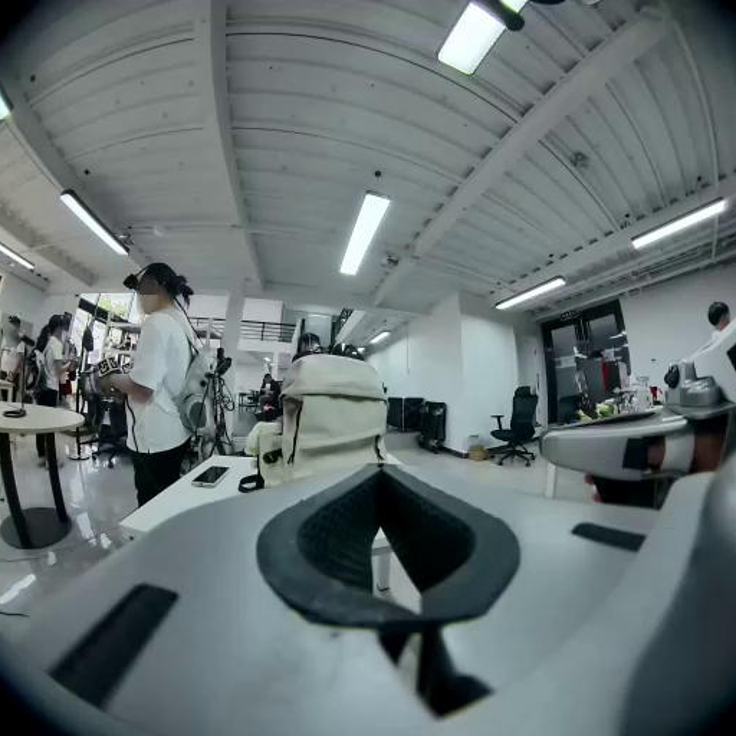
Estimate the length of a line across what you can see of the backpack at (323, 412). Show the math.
True size ≈ 37.2 cm
Edges: (255, 425), (385, 401)
Apparent size = √((385 − 255)² + (425 − 401)²) = 132 px
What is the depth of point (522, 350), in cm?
415.3
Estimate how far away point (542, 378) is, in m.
4.336
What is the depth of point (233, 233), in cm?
197.2
